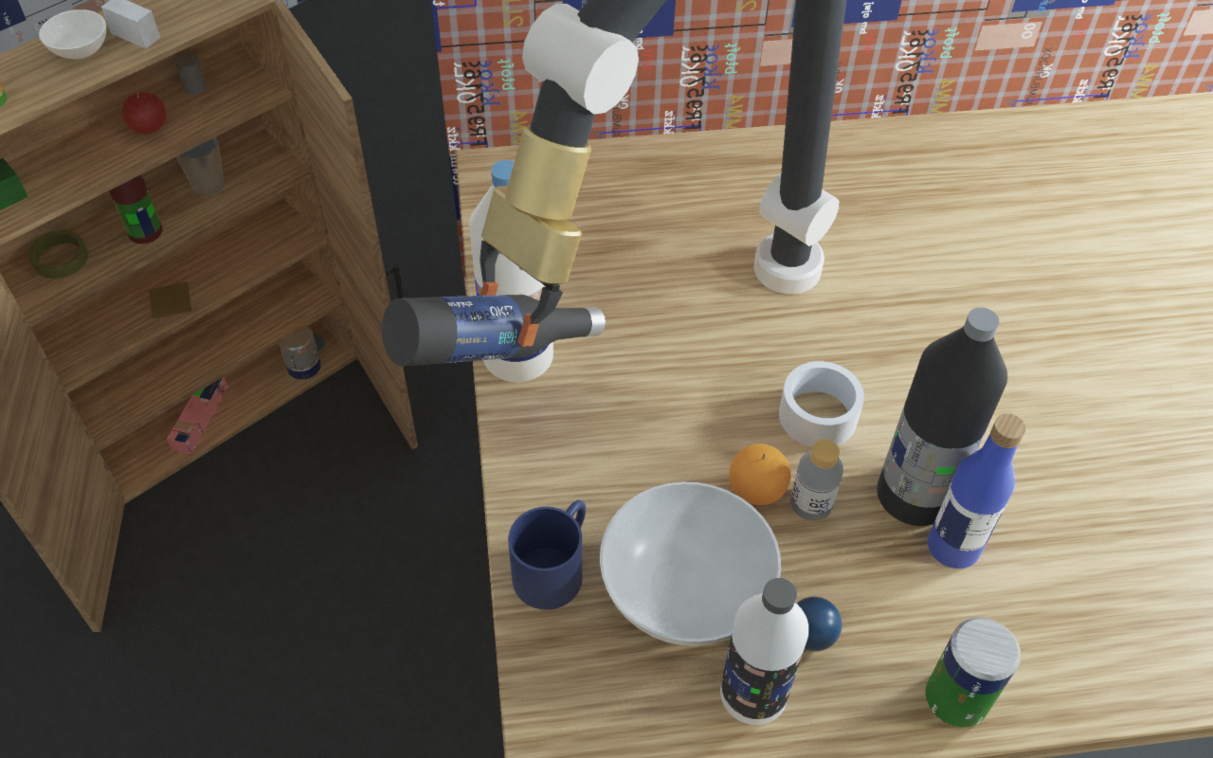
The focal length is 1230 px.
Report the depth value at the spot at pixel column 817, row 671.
Looking through the camera, the spot at pixel column 817, row 671 is about 4.2 feet away.
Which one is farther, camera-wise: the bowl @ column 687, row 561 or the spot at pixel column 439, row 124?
Measured from the camera, the farther of the bowl @ column 687, row 561 and the spot at pixel column 439, row 124 is the spot at pixel column 439, row 124.
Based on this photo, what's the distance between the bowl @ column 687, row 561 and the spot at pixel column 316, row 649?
The actual distance between the bowl @ column 687, row 561 and the spot at pixel column 316, row 649 is close to 3.9 feet.
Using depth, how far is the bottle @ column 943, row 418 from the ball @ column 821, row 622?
The estimated distance from the ball @ column 821, row 622 to the bottle @ column 943, row 418 is 0.8 feet.
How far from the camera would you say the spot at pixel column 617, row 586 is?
The depth of the spot at pixel column 617, row 586 is 4.3 feet.
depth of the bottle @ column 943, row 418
Measured from the camera, the bottle @ column 943, row 418 is 4.1 feet away.
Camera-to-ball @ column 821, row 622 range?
The estimated depth of the ball @ column 821, row 622 from the camera is 4.2 feet.
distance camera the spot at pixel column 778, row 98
Along the camera's viewing axis, the spot at pixel column 778, row 98 is 5.8 feet out.
